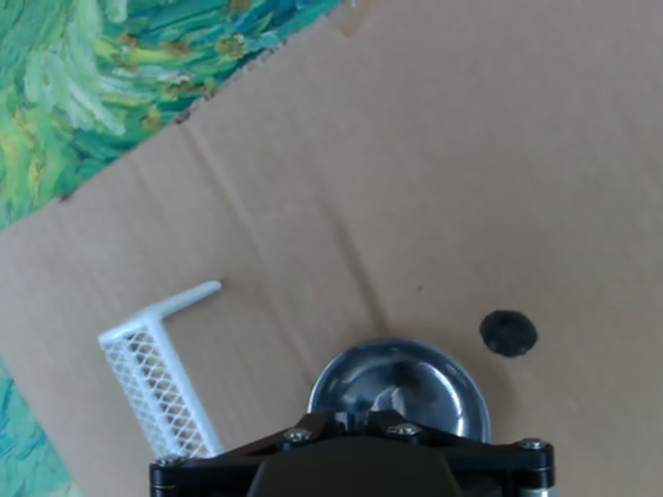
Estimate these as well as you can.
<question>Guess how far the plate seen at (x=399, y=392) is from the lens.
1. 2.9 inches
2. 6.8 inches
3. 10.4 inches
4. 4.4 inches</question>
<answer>3</answer>
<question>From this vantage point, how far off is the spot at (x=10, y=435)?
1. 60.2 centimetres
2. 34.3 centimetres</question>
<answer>2</answer>
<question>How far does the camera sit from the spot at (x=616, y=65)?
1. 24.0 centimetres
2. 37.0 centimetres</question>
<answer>1</answer>
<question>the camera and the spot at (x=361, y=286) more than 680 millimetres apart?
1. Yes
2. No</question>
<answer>2</answer>
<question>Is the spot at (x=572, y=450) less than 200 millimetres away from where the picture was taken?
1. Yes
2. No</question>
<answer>2</answer>
